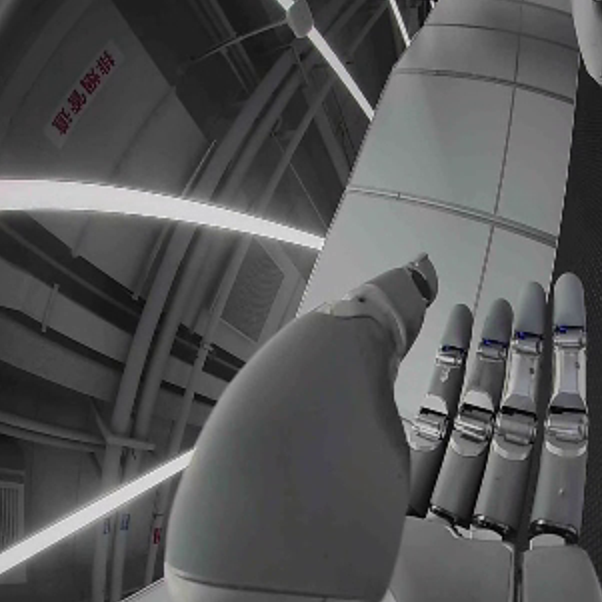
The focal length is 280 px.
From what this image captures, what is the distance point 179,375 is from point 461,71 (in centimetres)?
310.0

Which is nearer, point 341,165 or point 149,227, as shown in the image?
point 149,227

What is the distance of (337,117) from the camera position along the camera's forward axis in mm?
3475

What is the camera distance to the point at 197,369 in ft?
7.446

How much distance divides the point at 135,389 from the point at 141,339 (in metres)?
0.296

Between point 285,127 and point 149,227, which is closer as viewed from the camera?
point 149,227

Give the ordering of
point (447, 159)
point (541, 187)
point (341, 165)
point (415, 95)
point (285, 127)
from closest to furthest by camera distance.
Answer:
1. point (541, 187)
2. point (447, 159)
3. point (415, 95)
4. point (285, 127)
5. point (341, 165)

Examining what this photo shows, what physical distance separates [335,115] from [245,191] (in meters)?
1.645

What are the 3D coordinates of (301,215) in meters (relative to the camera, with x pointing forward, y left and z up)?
(3.237, 0.017, 0.822)

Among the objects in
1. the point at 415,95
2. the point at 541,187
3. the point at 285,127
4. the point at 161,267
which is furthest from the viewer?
the point at 285,127

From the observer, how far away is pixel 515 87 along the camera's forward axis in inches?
46.91

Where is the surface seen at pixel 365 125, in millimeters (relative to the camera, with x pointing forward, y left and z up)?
(3759, -845, 2149)

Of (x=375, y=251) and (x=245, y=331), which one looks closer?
(x=375, y=251)

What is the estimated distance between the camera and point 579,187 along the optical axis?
13.67 inches

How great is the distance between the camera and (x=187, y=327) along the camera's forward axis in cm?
257.6

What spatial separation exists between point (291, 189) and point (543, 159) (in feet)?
8.356

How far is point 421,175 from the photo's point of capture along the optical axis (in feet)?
4.392

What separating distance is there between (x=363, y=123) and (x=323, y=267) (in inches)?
126.14

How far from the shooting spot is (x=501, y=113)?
1194 mm

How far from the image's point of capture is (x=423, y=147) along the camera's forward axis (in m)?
1.391

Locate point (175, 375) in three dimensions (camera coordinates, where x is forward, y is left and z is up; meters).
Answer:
(2.516, 1.250, -0.524)

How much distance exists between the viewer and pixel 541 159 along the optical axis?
993mm

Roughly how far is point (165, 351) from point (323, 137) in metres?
2.489
